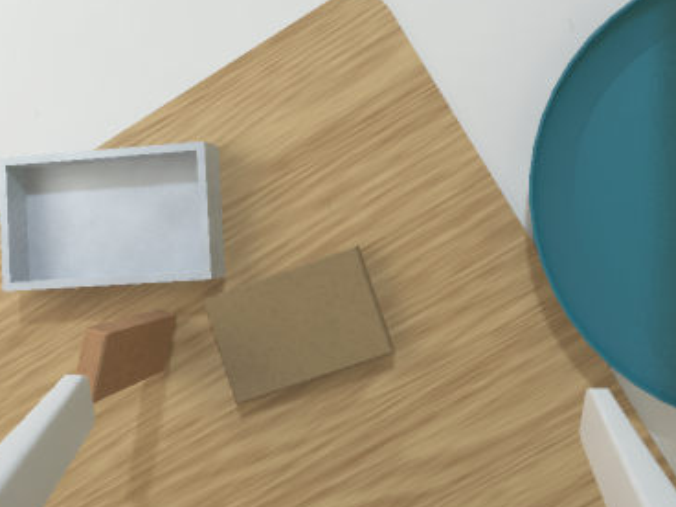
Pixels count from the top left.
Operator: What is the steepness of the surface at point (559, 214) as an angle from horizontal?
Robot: 22 deg
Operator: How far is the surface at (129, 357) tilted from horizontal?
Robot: 90 deg
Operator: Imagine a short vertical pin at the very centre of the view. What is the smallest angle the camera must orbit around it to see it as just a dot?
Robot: 11 deg
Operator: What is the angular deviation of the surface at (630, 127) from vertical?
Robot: 90 deg
